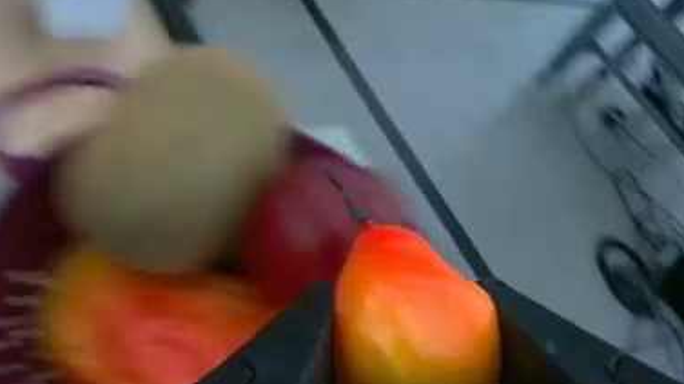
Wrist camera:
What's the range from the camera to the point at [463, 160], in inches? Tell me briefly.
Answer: Estimated at 81.0 inches.
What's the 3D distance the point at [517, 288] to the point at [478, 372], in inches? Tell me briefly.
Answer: About 70.8 inches, straight-line.
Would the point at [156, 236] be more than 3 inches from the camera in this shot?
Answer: yes
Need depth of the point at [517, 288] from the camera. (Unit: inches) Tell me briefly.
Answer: The camera is 70.4 inches from the point at [517, 288].
